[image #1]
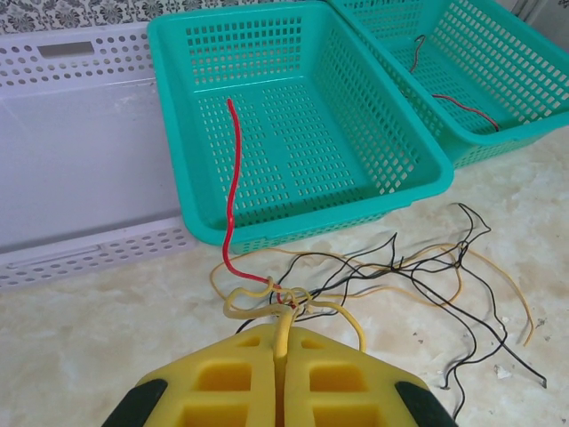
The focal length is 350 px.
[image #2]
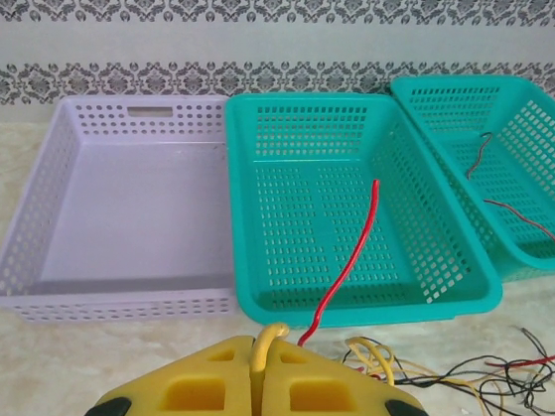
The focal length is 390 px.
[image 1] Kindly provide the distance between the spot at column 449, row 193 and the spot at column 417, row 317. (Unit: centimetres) Going straight from the spot at column 449, row 193 to the spot at column 417, row 317 covers 18.3 cm.
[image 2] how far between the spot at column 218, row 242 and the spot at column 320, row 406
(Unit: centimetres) As the crow flies, the spot at column 218, row 242 to the spot at column 320, row 406 is 44.9 cm.
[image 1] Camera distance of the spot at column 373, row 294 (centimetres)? The z-distance from the camera to the spot at column 373, row 294 is 37.8 cm.
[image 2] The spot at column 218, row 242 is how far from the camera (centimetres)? The z-distance from the camera to the spot at column 218, row 242 is 51.3 cm.
